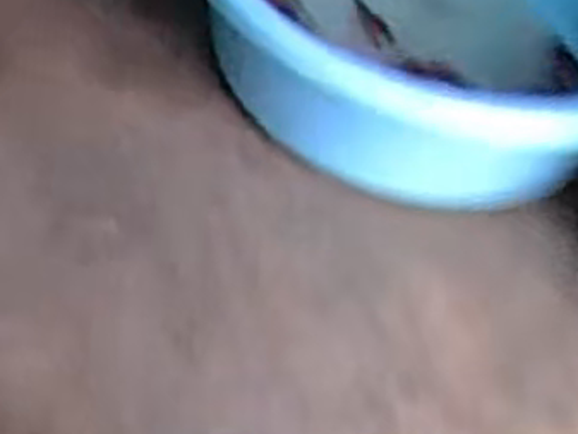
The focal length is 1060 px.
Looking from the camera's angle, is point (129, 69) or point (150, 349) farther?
point (129, 69)

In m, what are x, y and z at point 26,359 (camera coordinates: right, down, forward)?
(-0.230, 0.126, 0.924)

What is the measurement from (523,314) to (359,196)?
0.189 m

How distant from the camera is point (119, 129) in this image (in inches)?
43.47

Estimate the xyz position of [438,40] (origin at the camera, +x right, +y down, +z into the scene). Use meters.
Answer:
(0.180, -0.218, 1.342)

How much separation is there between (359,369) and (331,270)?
0.331 ft

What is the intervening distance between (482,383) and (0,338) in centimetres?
43.9

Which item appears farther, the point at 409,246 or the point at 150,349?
the point at 409,246

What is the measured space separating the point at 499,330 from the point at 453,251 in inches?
3.40

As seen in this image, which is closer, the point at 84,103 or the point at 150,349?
the point at 150,349

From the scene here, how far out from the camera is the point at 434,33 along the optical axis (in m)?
1.339

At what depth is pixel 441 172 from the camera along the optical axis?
103.6 centimetres

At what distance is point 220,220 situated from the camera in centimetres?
105.2

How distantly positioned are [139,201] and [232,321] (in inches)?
6.40

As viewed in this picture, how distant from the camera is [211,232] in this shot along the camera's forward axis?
1043 millimetres

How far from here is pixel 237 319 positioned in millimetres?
995

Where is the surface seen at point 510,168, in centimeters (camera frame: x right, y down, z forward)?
(19.6, -4.6, 101.6)

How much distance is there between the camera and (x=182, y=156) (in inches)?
43.10

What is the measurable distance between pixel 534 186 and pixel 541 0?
0.330 m

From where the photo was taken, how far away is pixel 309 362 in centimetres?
99.1

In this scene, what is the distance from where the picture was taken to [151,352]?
0.957 meters
